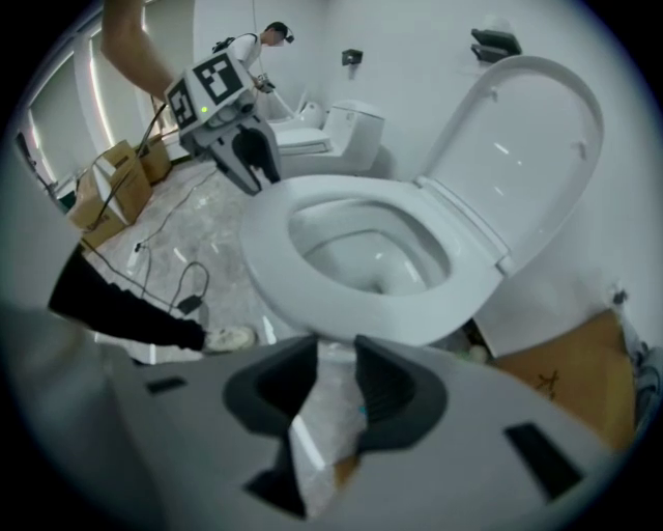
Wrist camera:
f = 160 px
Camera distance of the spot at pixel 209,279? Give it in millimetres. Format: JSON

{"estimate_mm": 649}

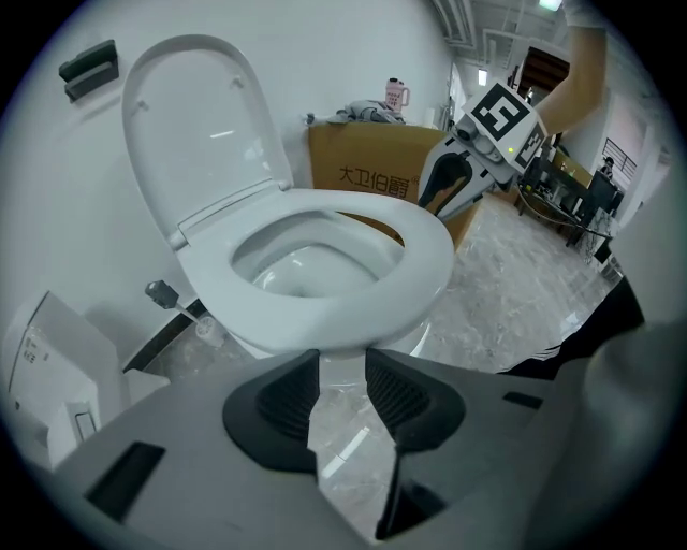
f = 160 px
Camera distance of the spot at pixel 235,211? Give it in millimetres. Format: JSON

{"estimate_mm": 370}

